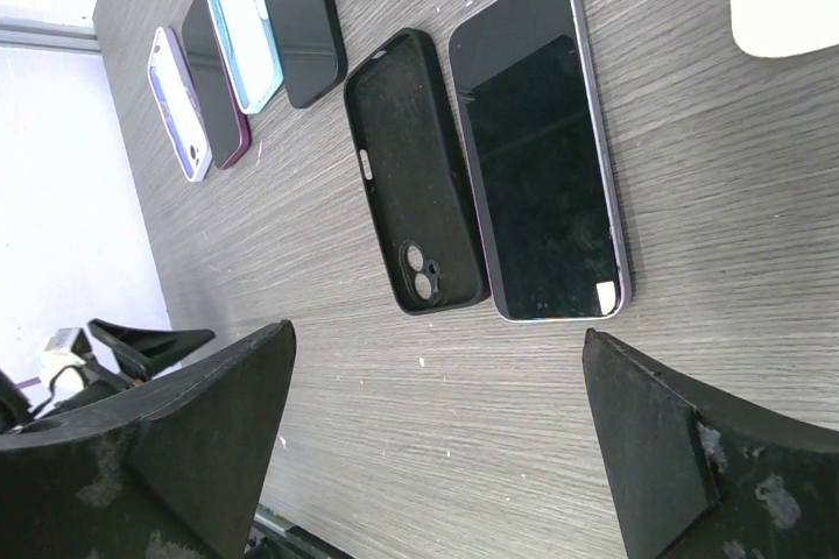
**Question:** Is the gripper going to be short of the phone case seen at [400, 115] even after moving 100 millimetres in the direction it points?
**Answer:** yes

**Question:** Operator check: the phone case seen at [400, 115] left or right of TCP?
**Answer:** left

